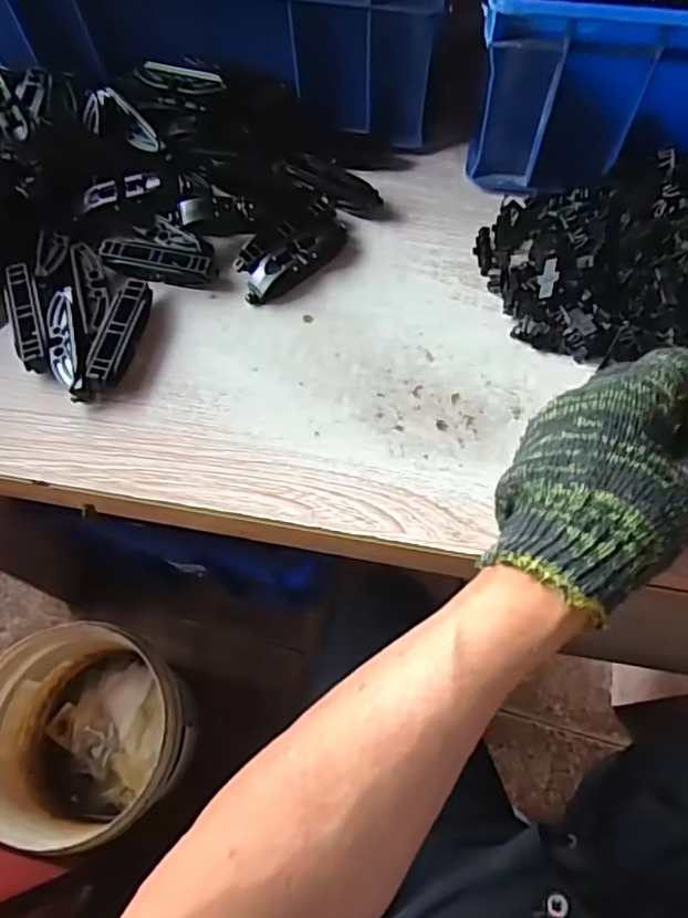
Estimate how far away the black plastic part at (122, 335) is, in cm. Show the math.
Opposite edges: (140, 280), (96, 389)
Real size ≈ 7.3 cm
Size in the image = sqrt((140 - 96)^2 + (389 - 280)^2) = 118 px
Focal length ≈ 650 px
Distance = focal length * real size / size in the image = 650 * 7.3 / 118 = 40.2 cm
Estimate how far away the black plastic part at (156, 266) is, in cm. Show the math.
Opposite edges: (97, 250), (215, 275)
Real size ≈ 7.9 cm
Size in the image = sqrt((215 - 97)^2 + (275 - 250)^2) = 121 px
Distance = focal length * real size / size in the image = 650 * 7.9 / 121 = 42.4 cm
